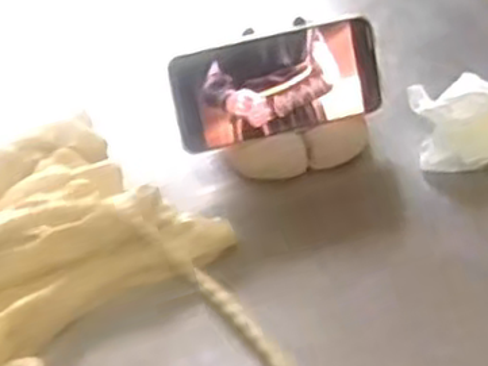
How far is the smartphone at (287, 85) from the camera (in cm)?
65.4
